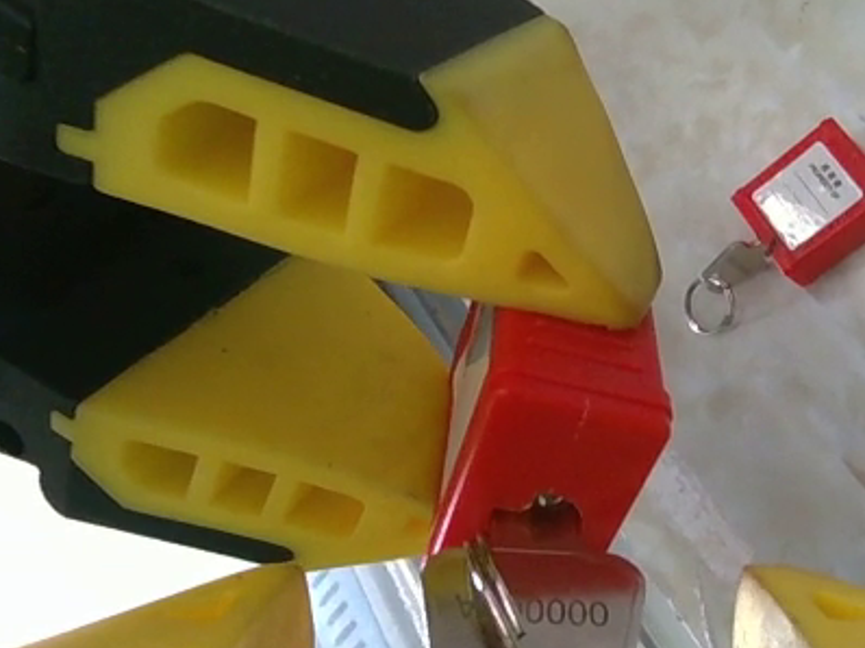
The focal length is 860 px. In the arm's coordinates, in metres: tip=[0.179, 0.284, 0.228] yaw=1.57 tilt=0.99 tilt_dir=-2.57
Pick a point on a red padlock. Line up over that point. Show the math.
Red padlock: at (557, 403)
Going straight down, the gripper lands at: (532, 608)
Error right in the image ≈ 0.009 m
Error up in the image ≈ 0.021 m
Image right, in the arm's axes = (cos(yaw), sin(yaw)) = (cos(1.57), sin(1.57)) = (0.001, 1.000)
Image up, in the arm's axes = (-sin(yaw), cos(yaw)) = (-1.000, 0.001)
Move = error right · image right + error up · image up = 0.009 · (0.001, 1.000) + 0.021 · (-1.000, 0.001) = (-0.021, 0.009) m
Target = tip + move = (0.179, 0.284) + (-0.021, 0.009) = (0.158, 0.293) m
Length of the move = √((-0.021)² + 0.009²) = 0.023 m
Lined up already (within 0.02 m)? 0.023 ≥ 0.02, so no
